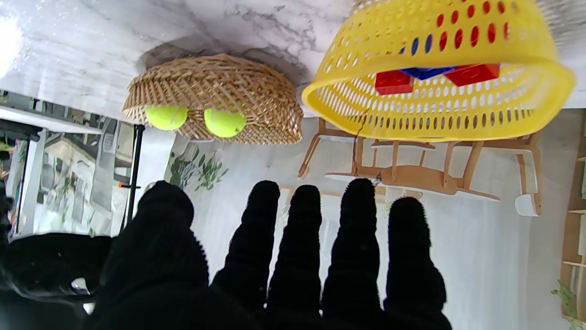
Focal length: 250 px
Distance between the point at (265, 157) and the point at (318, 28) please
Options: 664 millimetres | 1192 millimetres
664 millimetres
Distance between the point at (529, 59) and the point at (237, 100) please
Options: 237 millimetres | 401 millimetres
237 millimetres
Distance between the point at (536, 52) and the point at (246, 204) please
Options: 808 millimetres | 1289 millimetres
808 millimetres
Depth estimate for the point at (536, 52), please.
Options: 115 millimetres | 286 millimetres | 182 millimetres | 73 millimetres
115 millimetres
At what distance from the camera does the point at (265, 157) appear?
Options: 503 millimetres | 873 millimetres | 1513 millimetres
873 millimetres
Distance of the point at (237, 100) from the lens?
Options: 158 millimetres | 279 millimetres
279 millimetres
